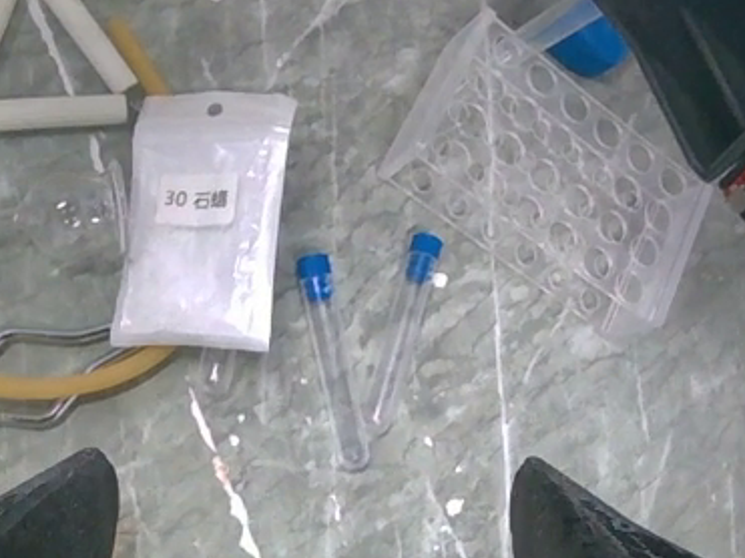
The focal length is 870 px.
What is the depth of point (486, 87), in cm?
39.1
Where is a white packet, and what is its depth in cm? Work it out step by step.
Pixel: (209, 145)
Endpoints: (189, 344), (218, 93)
Apparent size = √((218 - 189)² + (344 - 93)²) = 253 px
True size ≈ 9.4 cm
Depth = focal length · true size / apparent size = 870 · 9.4 / 253 = 32.3 cm
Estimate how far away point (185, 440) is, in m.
0.318
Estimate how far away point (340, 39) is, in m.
0.365
